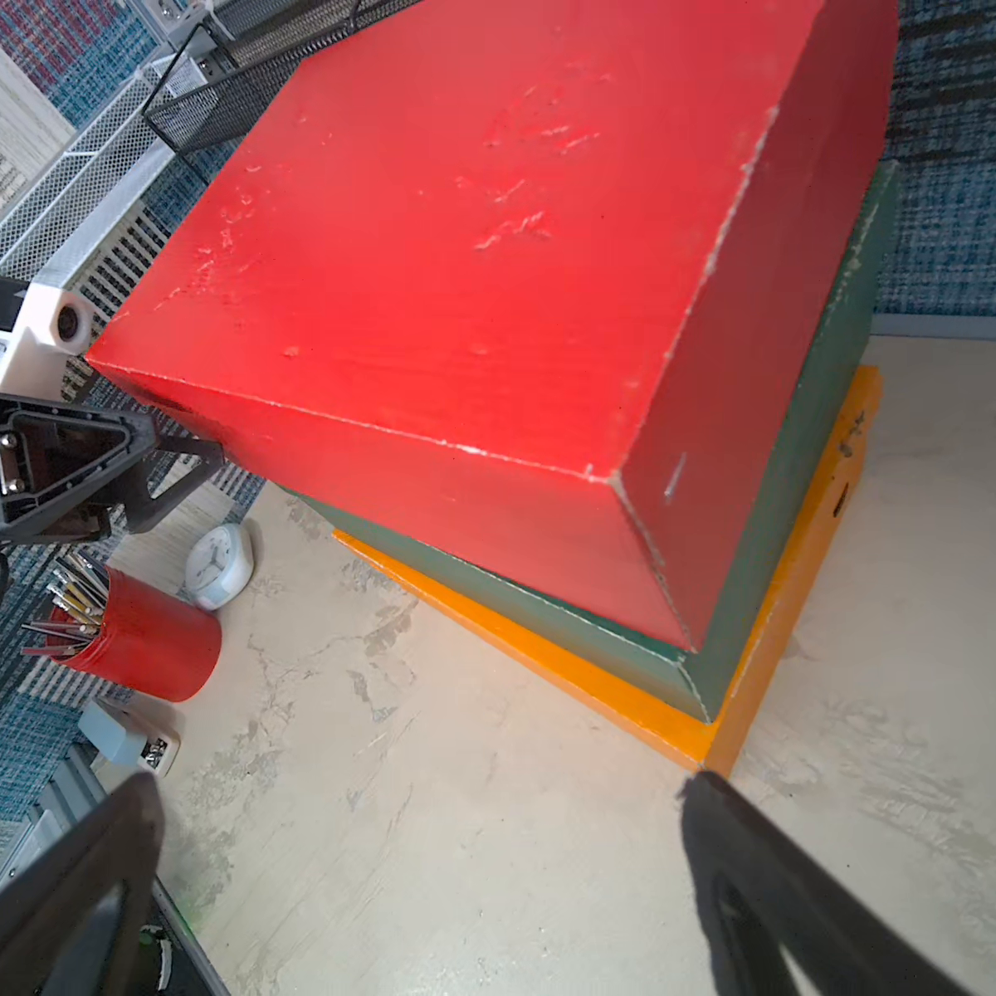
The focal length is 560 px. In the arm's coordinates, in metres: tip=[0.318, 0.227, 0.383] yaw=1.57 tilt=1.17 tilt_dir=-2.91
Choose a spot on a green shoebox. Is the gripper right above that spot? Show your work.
Green shoebox: at (689, 679)
Spot straight below the gripper: (707, 916)
Gap right in the image ≈ 0.037 m, after correcting for the viewing angle (in raw pixels, the point is left of the landing spot)
Gap up in the image ≈ 0.067 m
Image right, in the arm's axes = (cos(yaw), sin(yaw)) = (cos(1.57), sin(1.57)) = (0.001, 1.000)
Image up, in the arm's axes = (-sin(yaw), cos(yaw)) = (-1.000, 0.001)
Move = gap right × image right + gap up × image up = 0.037 × (0.001, 1.000) + 0.067 × (-1.000, 0.001) = (-0.067, 0.037) m
Target = tip + move = (0.318, 0.227) + (-0.067, 0.037) = (0.251, 0.264) m
Length of the move = √((-0.067)² + 0.037²) = 0.077 m
Lined up (within 0.02 m)? 0.077 ≥ 0.02, so no
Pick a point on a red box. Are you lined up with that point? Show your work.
Red box: at (478, 302)
Spot straight below the gripper: (707, 916)
Gap right in the image ≈ 0.016 m, after correcting for the viewing angle (in raw pixels, the point is left of the landing spot)
Gap up in the image ≈ 0.127 m
Image right, in the arm's axes = (cos(yaw), sin(yaw)) = (cos(1.57), sin(1.57)) = (0.001, 1.000)
Image up, in the arm's axes = (-sin(yaw), cos(yaw)) = (-1.000, 0.001)
Move = gap right × image right + gap up × image up = 0.016 × (0.001, 1.000) + 0.127 × (-1.000, 0.001) = (-0.127, 0.016) m
Target = tip + move = (0.318, 0.227) + (-0.127, 0.016) = (0.191, 0.243) m
Length of the move = √((-0.127)² + 0.016²) = 0.128 m
Lined up (within 0.02 m)? 0.128 ≥ 0.02, so no
